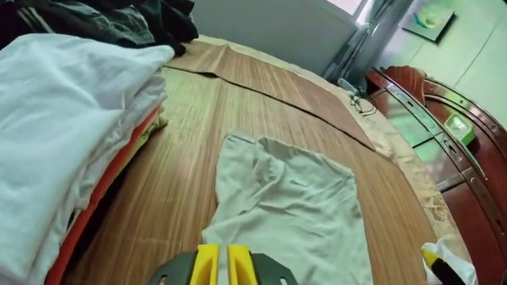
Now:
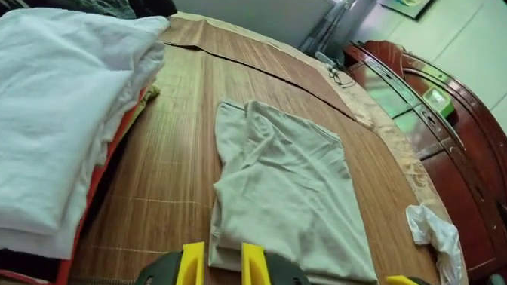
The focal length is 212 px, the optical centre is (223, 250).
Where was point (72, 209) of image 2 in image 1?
[43, 259]
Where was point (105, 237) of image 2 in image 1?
[91, 273]
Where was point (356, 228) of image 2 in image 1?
[363, 274]
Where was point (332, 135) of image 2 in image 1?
[345, 170]
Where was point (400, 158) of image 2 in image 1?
[420, 190]
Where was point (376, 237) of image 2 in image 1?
[384, 282]
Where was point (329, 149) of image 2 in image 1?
[341, 186]
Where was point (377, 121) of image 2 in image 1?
[397, 151]
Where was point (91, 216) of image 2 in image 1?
[79, 252]
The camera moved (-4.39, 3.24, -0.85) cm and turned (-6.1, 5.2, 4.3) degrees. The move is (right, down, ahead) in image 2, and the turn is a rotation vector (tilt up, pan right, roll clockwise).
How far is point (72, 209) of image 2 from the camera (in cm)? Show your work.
Match in image 1: (43, 259)
Lens distortion: too large to triangulate
Estimated depth: about 12.4 cm
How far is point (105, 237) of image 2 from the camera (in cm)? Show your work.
Match in image 1: (91, 273)
Lens distortion: too large to triangulate
Estimated depth: about 23.1 cm
